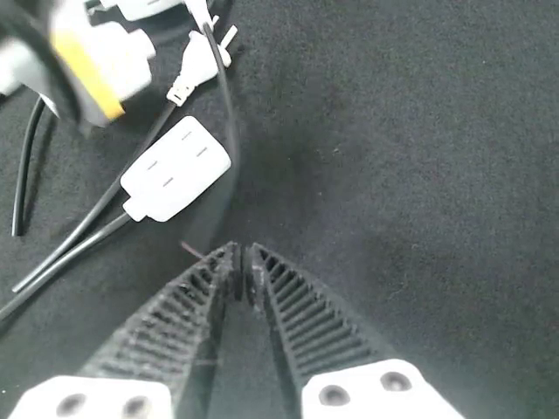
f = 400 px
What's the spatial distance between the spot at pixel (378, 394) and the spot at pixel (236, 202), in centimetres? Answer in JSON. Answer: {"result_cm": 13.9}
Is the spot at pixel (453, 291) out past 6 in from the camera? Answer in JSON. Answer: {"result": true}
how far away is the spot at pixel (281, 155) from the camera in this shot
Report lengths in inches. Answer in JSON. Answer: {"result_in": 8.2}
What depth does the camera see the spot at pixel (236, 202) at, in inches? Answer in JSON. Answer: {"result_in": 8.1}
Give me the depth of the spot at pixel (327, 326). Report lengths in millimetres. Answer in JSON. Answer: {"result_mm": 98}
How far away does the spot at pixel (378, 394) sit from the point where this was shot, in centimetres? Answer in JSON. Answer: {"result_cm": 7.6}
